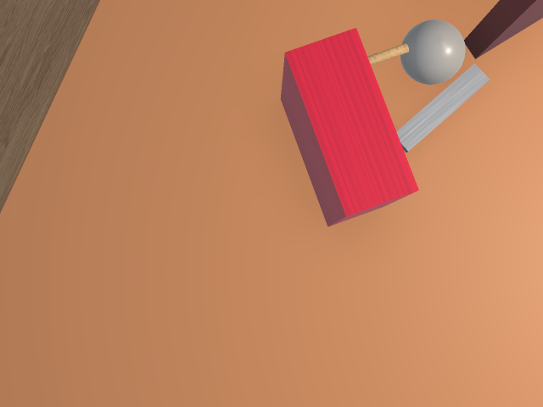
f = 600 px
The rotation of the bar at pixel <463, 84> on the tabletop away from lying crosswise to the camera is 41 degrees.
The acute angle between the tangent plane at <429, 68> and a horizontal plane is 52 degrees.
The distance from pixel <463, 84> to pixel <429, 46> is 51 mm.
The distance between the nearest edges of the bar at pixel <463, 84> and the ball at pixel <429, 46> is 7 mm.
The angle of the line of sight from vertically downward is 6 degrees.
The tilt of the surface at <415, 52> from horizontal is 49 degrees.
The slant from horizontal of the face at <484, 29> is 90 degrees.
